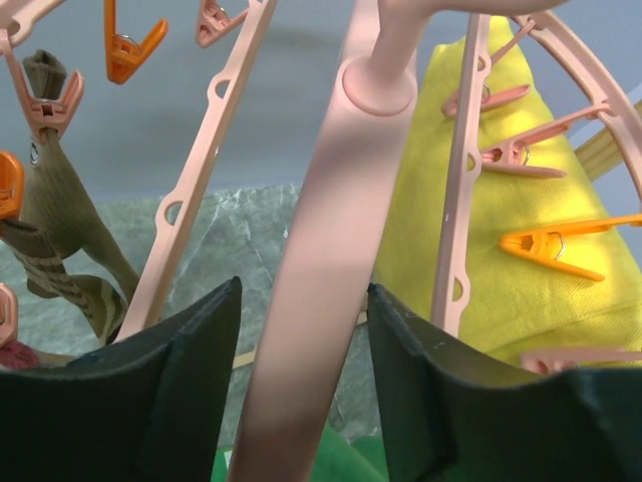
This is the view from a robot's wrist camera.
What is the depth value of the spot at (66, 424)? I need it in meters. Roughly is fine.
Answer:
Approx. 0.05 meters
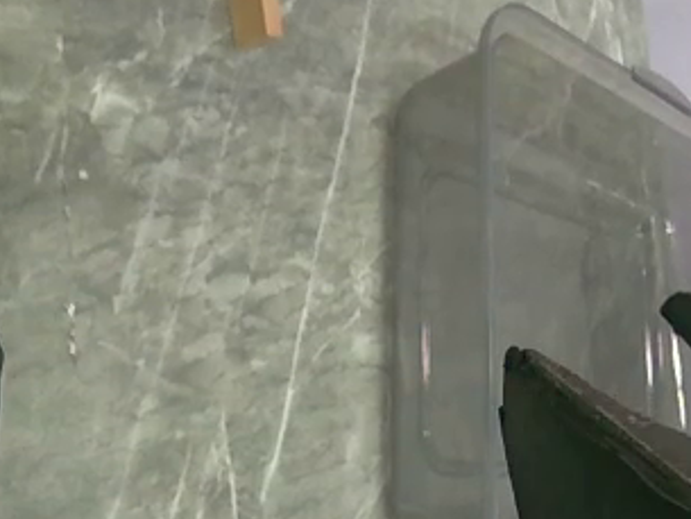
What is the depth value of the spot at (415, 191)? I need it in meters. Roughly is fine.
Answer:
Approx. 0.50 meters
